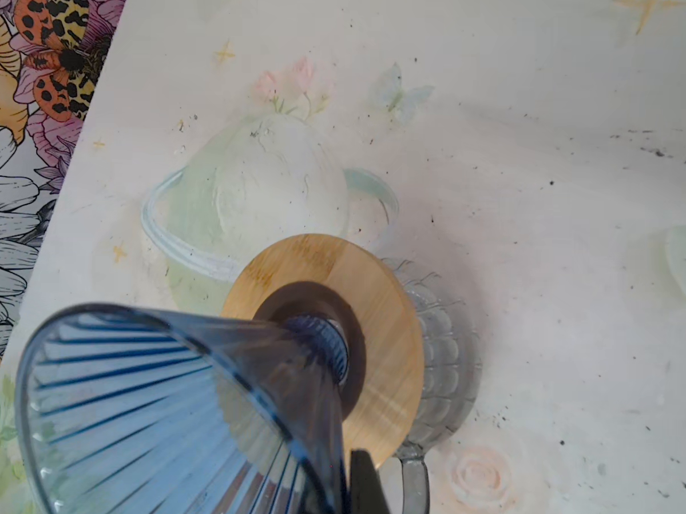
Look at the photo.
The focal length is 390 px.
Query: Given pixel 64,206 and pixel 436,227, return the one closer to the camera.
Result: pixel 436,227
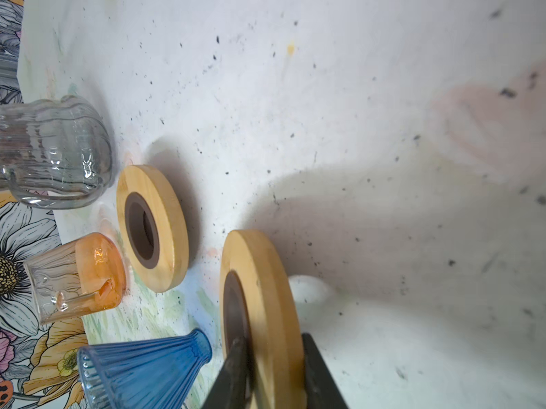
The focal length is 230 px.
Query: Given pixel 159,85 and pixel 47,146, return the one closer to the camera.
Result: pixel 159,85
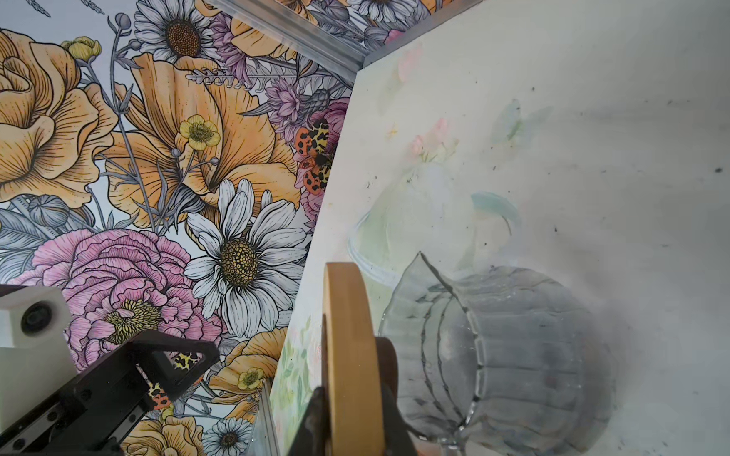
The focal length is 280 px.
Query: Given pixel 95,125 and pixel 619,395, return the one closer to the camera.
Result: pixel 619,395
